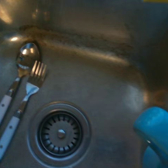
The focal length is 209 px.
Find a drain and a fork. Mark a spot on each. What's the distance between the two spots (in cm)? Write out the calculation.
Drain: at (60, 132), depth ~ 41.0 cm
Fork: at (33, 78), depth ~ 43.1 cm
Gap in the image plane ~ 12.1 cm
Depth gap = 43.1 - 41.0 = 2.1 cm
Total distance = sqrt(gap in the image plane**2 + depth gap**2) = sqrt(12.1**2 + 2.1**2) = 12.3 cm
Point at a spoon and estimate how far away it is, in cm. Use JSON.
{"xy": [24, 63], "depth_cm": 43.4}
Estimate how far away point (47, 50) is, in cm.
44.9
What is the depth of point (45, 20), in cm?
41.9
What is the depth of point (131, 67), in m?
0.45
